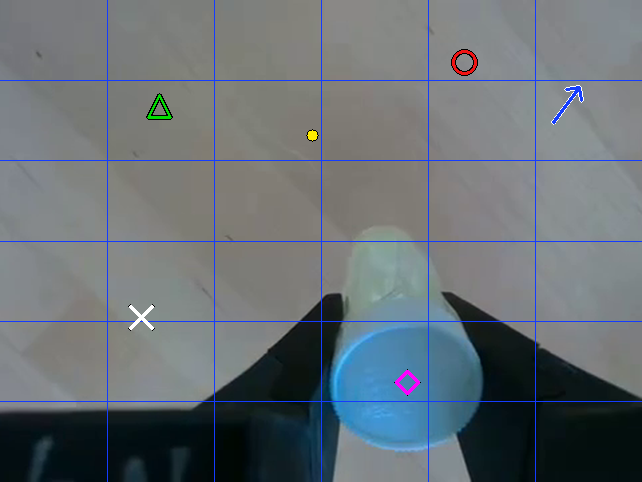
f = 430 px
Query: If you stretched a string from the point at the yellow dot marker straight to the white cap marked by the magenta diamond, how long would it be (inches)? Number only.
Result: 4.5
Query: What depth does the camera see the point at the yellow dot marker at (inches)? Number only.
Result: 6.4
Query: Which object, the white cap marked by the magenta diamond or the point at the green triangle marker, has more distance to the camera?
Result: point at the green triangle marker
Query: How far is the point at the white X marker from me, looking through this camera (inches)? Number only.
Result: 7.5
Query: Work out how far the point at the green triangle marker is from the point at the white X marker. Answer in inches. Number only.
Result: 3.5
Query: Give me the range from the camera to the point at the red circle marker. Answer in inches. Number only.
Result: 5.9
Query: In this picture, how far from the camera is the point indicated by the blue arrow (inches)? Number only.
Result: 5.8
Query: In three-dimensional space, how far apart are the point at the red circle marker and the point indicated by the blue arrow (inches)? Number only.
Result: 1.7
